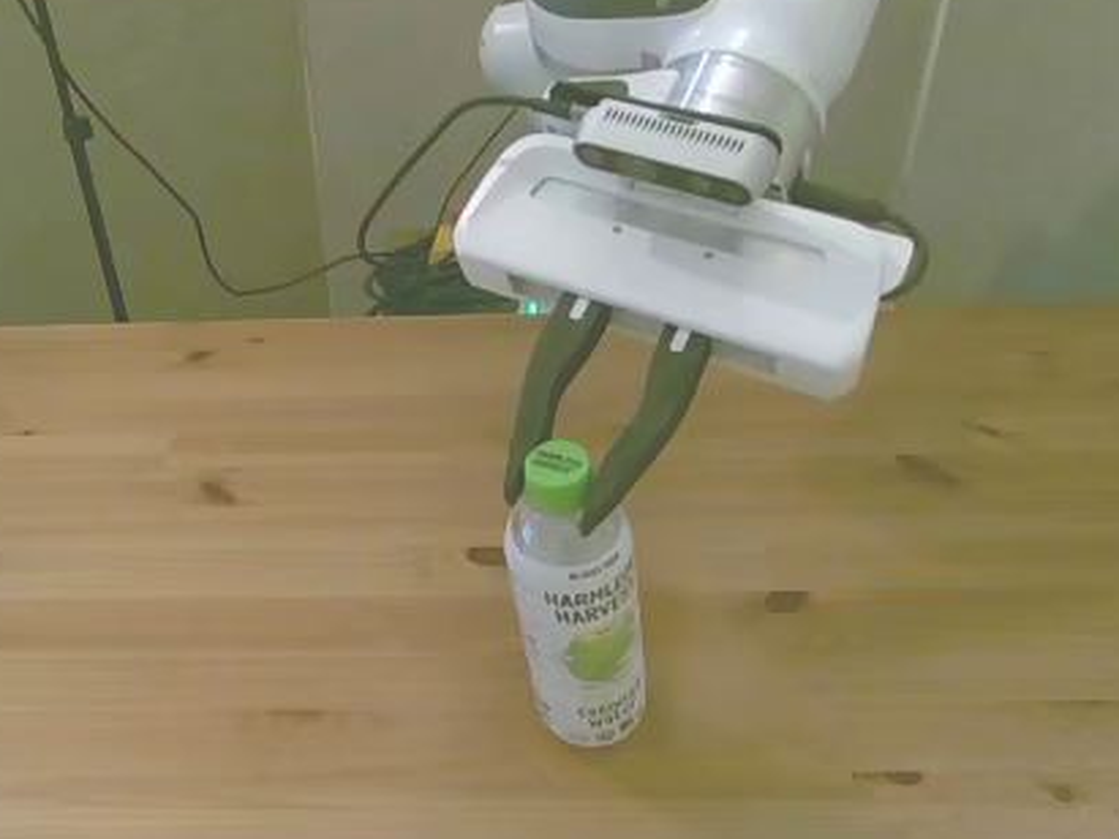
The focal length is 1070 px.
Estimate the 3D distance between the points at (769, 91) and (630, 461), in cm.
18.3
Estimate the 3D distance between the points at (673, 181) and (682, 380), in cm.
9.4
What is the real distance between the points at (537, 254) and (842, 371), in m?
0.15
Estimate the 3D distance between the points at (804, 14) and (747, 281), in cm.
13.6
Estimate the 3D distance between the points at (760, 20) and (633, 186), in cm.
9.8
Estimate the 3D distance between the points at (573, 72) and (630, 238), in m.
0.12
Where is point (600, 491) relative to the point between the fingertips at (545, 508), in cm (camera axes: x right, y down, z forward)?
2.2, -0.9, -1.4
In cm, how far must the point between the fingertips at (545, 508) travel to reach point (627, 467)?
4.0
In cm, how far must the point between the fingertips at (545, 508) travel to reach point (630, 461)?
4.3
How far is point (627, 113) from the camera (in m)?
0.51
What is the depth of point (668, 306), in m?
0.48
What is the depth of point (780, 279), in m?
0.47
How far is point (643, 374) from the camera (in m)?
0.47
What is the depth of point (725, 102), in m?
0.49
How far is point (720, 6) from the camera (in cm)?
51.4
